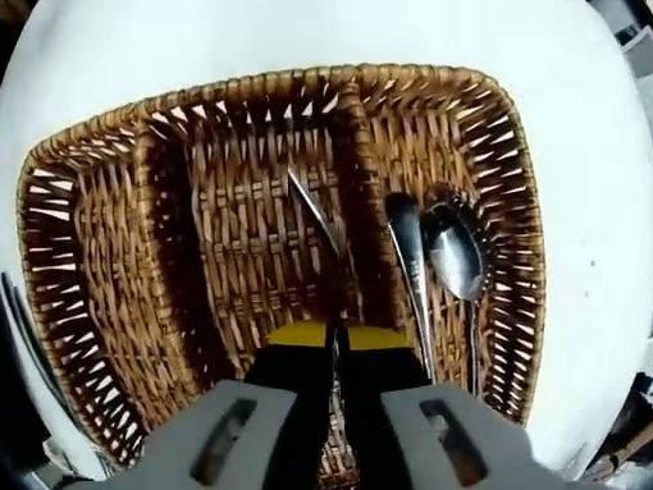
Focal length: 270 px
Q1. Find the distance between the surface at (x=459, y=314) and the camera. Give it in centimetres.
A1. 14.9 centimetres.

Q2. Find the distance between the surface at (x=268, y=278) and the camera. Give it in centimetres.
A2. 13.1 centimetres.

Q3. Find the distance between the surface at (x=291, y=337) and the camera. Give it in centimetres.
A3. 9.5 centimetres.

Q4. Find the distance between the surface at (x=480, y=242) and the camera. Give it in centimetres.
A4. 13.7 centimetres.

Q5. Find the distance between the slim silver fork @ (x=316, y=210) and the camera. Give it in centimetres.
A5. 13.2 centimetres.

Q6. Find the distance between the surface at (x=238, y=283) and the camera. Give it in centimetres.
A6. 12.8 centimetres.

